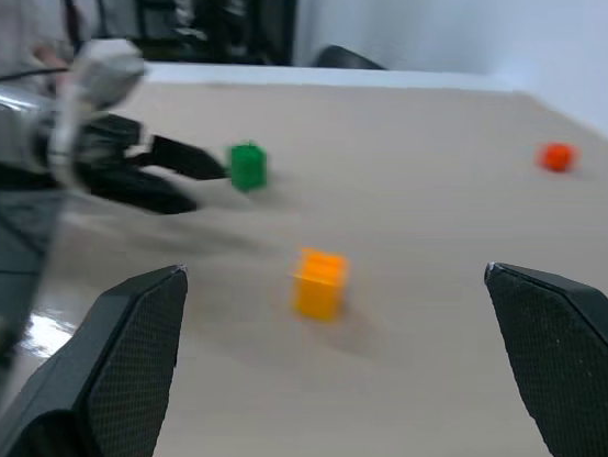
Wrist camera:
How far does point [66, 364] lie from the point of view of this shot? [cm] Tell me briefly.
It's 6 centimetres away.

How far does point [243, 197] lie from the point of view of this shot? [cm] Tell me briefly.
It's 43 centimetres away.

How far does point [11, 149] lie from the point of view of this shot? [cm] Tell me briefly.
It's 31 centimetres away.

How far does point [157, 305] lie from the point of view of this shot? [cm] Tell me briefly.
It's 8 centimetres away.

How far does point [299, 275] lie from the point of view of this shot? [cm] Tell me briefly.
It's 28 centimetres away.

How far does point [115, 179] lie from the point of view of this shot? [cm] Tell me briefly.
It's 31 centimetres away.

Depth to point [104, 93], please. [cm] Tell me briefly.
30 centimetres.

